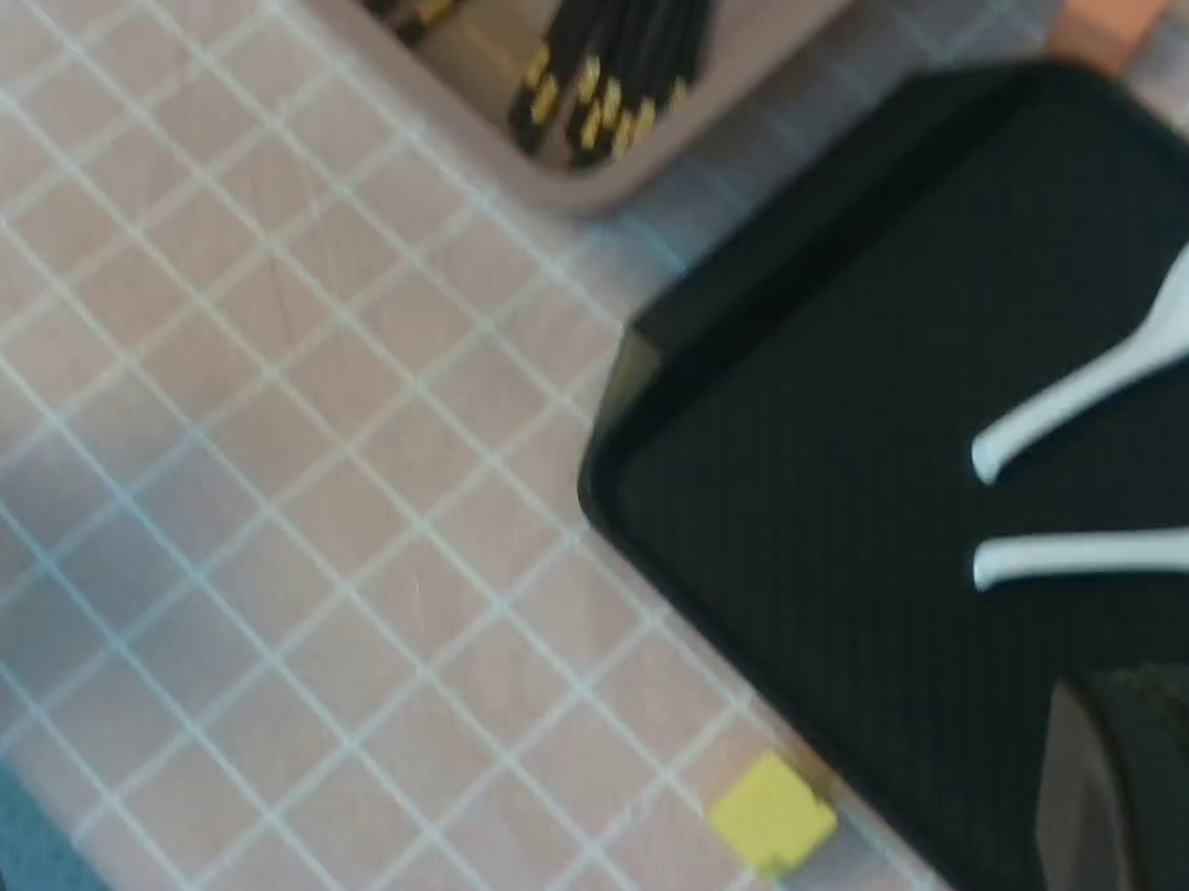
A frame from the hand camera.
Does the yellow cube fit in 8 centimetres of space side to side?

yes

